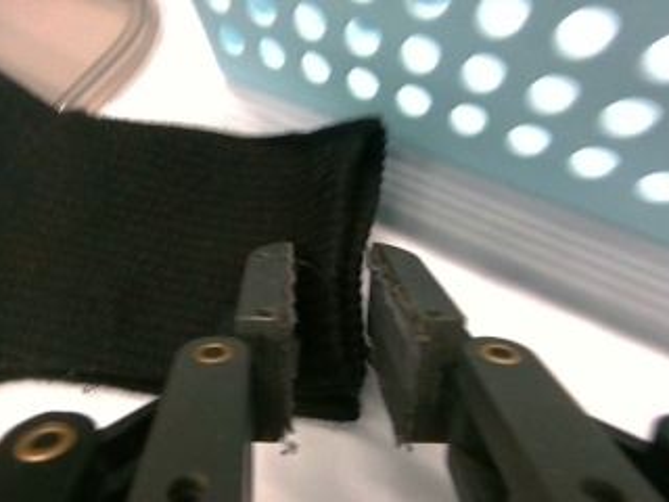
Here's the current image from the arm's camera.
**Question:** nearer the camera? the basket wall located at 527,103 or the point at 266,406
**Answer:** the point at 266,406

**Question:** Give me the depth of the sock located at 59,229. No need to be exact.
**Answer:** about 11 cm

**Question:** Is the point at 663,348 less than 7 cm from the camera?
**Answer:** no

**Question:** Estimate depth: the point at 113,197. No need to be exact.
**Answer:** about 11 cm

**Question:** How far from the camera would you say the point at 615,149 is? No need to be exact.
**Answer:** about 11 cm

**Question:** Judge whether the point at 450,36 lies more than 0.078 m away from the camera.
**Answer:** yes

